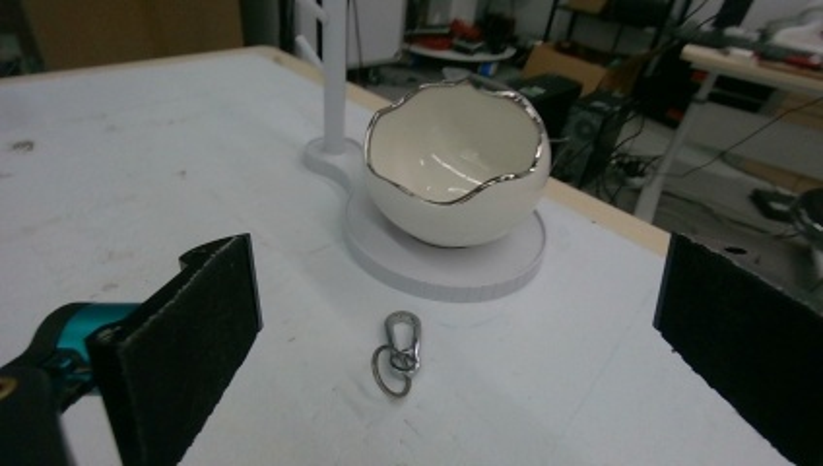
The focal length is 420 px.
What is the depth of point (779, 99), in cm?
140.0
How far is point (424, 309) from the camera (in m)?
0.285
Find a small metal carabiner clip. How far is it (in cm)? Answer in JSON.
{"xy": [404, 356], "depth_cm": 25.2}
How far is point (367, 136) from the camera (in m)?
0.303
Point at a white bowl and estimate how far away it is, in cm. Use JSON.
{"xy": [459, 152], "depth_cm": 35.2}
